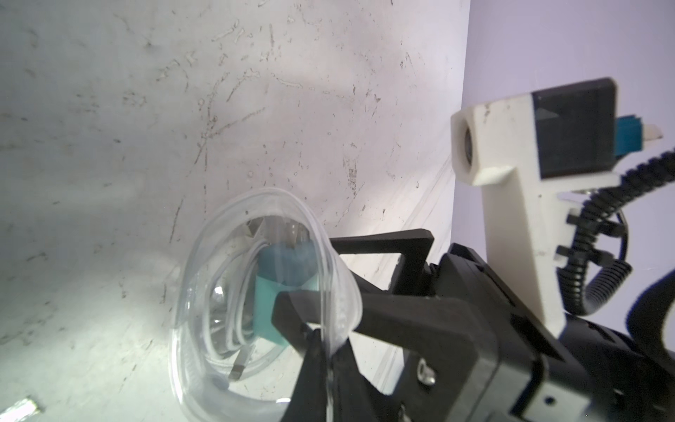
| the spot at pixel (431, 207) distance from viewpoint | 15 inches. |
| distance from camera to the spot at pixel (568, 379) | 3 inches. |
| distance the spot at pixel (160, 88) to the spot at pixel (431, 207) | 15 inches. |
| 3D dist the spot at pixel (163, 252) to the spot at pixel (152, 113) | 2 inches. |
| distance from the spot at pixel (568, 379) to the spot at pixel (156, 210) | 7 inches. |
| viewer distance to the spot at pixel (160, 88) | 4 inches. |
